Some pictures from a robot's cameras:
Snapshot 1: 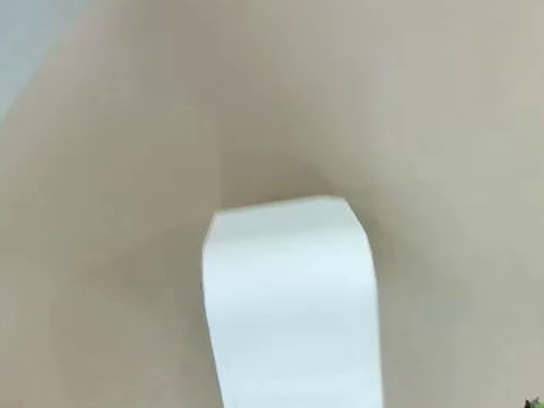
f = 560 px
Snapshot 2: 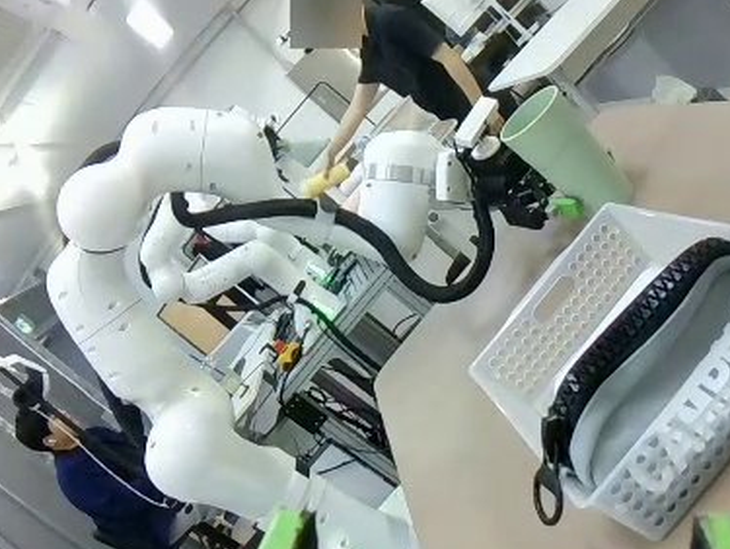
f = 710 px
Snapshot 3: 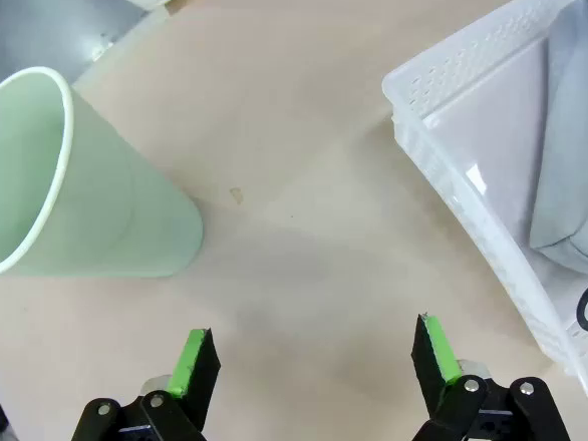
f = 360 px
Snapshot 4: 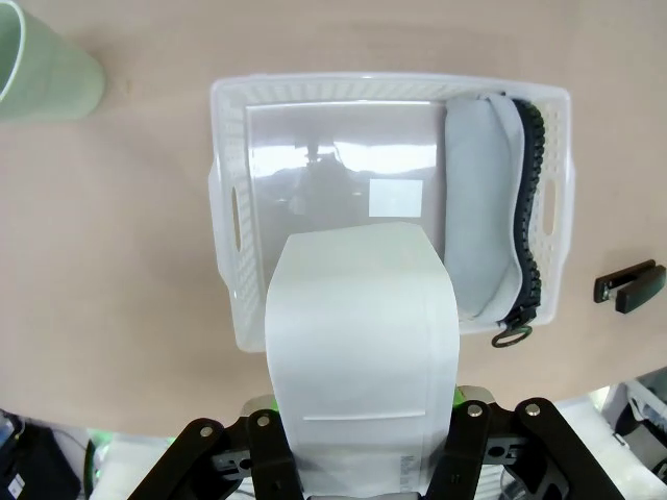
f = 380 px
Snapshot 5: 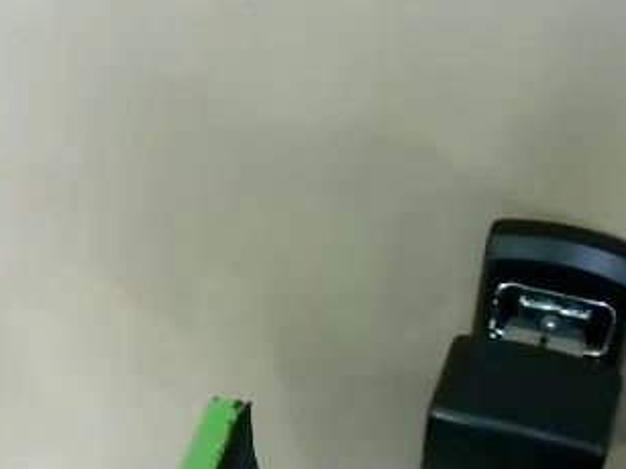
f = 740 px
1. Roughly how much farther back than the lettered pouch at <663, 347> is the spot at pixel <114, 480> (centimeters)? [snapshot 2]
208 centimeters
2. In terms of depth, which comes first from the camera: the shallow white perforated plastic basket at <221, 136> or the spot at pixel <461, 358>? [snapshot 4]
the shallow white perforated plastic basket at <221, 136>
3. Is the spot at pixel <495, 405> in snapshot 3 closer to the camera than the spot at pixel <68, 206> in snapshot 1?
yes
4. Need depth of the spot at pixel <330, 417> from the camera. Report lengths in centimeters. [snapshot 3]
23 centimeters
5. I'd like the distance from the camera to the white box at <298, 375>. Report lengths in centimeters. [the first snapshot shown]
15 centimeters
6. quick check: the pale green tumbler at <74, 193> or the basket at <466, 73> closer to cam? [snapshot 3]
the pale green tumbler
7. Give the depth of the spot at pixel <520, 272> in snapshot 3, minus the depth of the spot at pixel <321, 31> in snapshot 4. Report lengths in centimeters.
-14 centimeters
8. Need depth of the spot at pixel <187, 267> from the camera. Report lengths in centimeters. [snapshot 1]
22 centimeters
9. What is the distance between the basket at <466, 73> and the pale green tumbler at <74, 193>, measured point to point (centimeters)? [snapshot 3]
24 centimeters
